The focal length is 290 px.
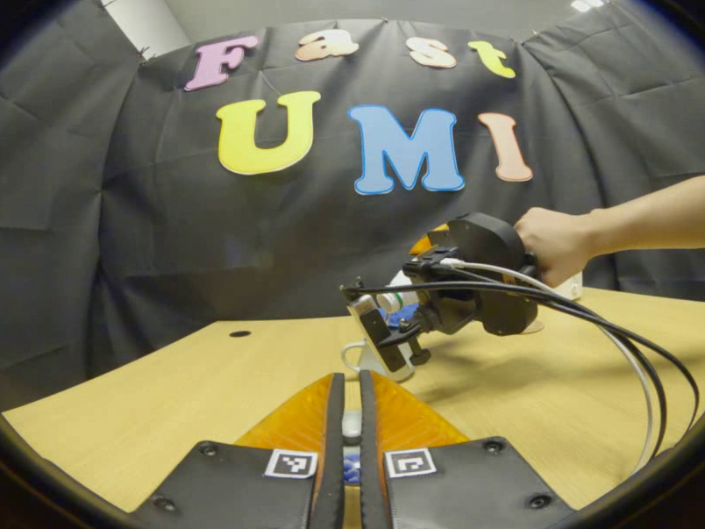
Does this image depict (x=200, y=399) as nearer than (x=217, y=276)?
Yes

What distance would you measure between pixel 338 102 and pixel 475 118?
0.47m

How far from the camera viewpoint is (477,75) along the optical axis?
76.5 cm

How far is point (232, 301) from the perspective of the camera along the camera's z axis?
30.60 inches

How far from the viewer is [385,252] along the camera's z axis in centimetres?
80.0

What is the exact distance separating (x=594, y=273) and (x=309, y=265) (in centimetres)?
92.6

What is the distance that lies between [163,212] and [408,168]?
75.5cm

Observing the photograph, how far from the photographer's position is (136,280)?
0.72 metres

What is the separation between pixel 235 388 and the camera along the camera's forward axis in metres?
0.36

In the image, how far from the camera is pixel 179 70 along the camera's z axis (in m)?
0.67

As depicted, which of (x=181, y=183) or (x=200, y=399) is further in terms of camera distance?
(x=181, y=183)

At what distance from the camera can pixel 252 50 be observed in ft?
2.34

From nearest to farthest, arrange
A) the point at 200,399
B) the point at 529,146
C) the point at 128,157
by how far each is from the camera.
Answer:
the point at 200,399, the point at 128,157, the point at 529,146

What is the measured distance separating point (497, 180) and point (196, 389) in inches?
39.30

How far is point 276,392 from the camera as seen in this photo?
0.35 m

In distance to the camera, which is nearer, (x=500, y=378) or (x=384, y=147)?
(x=500, y=378)

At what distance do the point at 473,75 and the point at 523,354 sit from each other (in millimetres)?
1059

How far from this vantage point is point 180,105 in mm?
687

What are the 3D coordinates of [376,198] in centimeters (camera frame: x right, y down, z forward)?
(6.8, -21.0, 78.0)

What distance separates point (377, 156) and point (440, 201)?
0.24 meters

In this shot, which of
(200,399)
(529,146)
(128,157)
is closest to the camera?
(200,399)

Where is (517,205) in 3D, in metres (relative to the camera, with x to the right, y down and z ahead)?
(0.556, -0.218, 0.820)

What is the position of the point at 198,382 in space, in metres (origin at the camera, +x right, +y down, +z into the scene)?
(-0.245, 0.216, 0.369)
